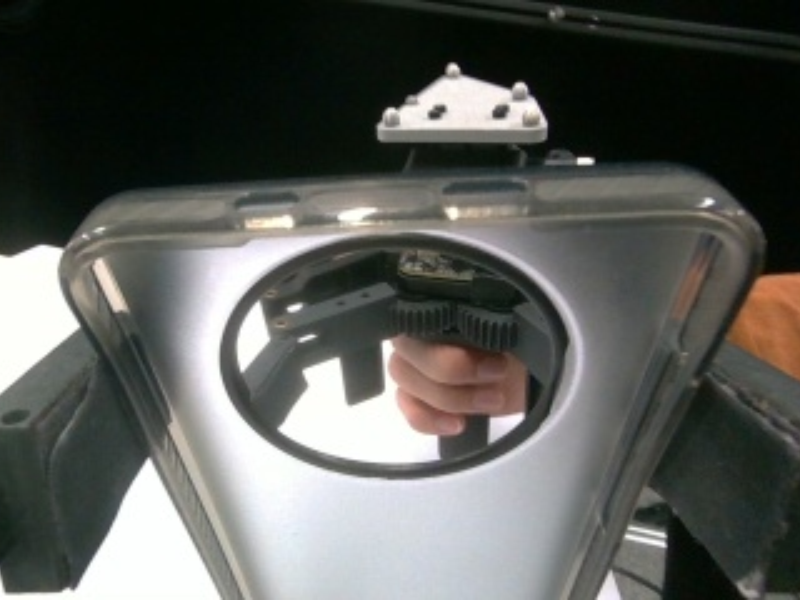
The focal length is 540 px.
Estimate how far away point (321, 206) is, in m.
0.064
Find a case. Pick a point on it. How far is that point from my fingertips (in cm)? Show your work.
Where the fingertips would meet: pixel (376, 335), depth ≈ 11.4 cm
Case: pixel (243, 283), depth ≈ 6.8 cm
Ahead = object depth − fingertip depth = 6.8 − 11.4 = -4.6 cm
Right of the fingertips ≈ -2.0 cm
Down from the fingertips ≈ -0.9 cm
Straight-line distance = √(ahead² + right² + down²) = √((-4.6)² + (-2.0)² + (-0.9)²) = 5.1 cm
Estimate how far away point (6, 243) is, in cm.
142.6
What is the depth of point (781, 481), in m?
0.061
